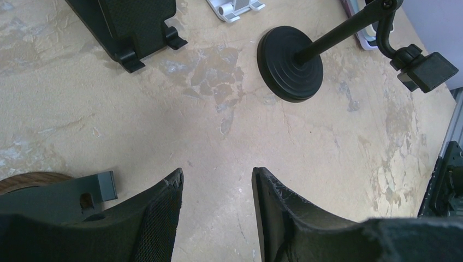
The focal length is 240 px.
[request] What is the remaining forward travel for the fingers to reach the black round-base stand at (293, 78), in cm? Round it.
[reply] around 19 cm
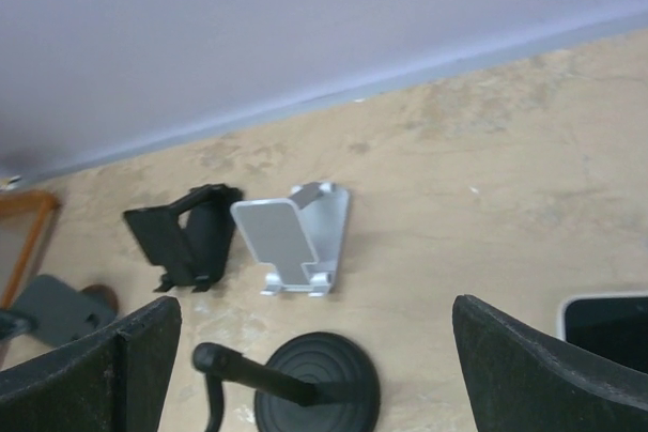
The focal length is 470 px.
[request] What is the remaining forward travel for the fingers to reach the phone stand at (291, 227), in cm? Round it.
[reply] around 18 cm
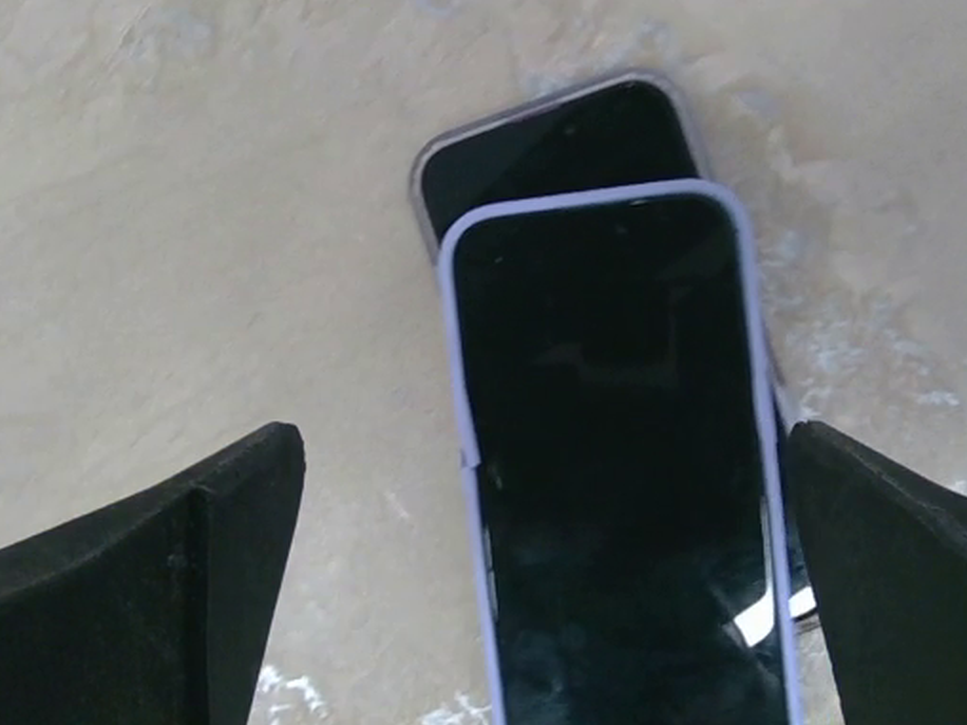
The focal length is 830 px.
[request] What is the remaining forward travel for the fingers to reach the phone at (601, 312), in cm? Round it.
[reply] around 5 cm
